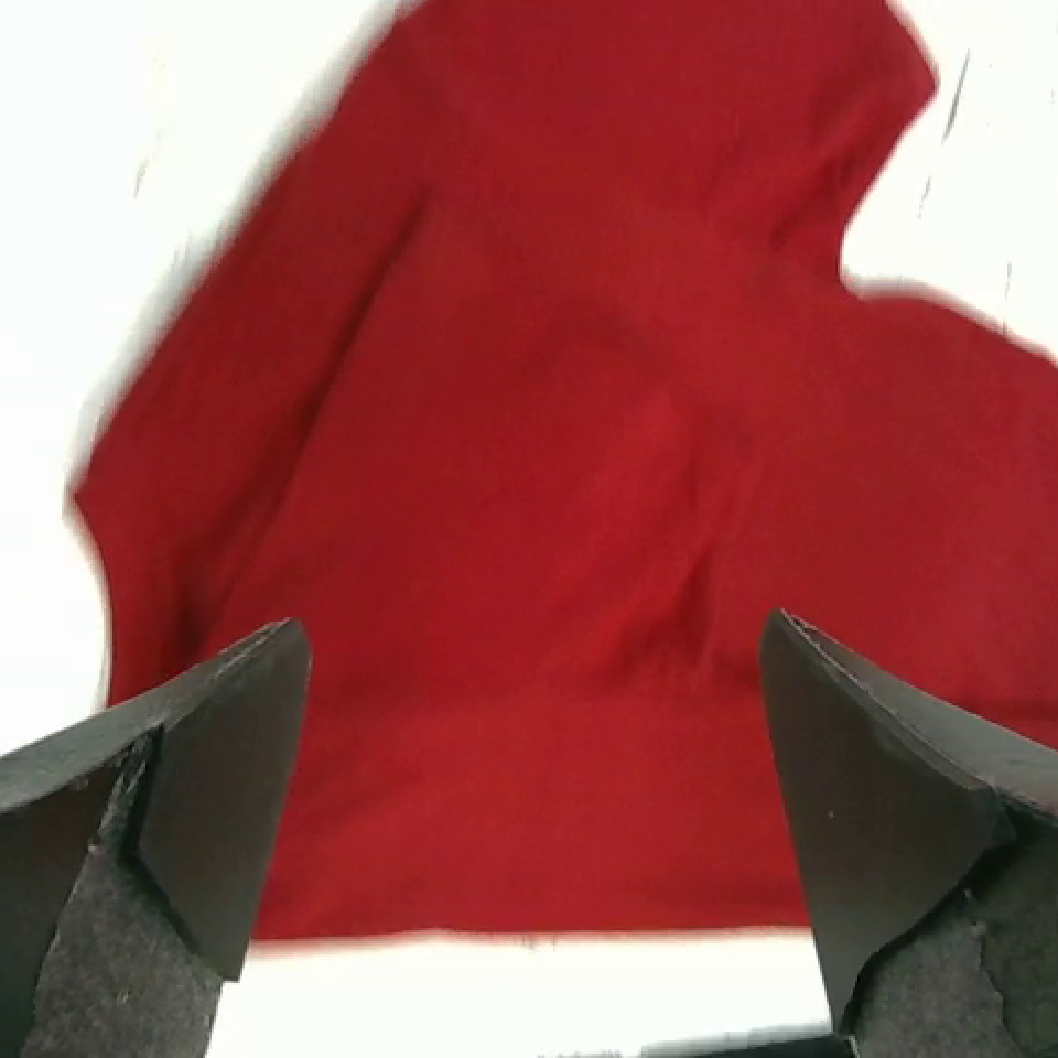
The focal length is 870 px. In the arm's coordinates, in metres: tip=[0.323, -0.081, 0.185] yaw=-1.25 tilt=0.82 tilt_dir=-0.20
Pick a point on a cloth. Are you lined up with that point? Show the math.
Cloth: at (523, 402)
Where the gripper would land, going straight down: (309, 511)
Gap right in the image ~ 0.082 m
Gap up in the image ~ 0.034 m
Image right, in the arm's axes = (cos(yaw), sin(yaw)) = (cos(-1.25), sin(-1.25)) = (0.315, -0.949)
Image up, in the arm's axes = (-sin(yaw), cos(yaw)) = (0.949, 0.315)
Move = gap right * image right + gap up * image up = 0.082 * (0.315, -0.949) + 0.034 * (0.949, 0.315) = (0.058, -0.067) m
New position = tip + move = (0.323, -0.081) + (0.058, -0.067) = (0.381, -0.148) m
Length of the move = sqrt(0.058**2 + (-0.067)**2) = 0.089 m
Lined up (within 0.02 m)? 0.089 >= 0.02, so no
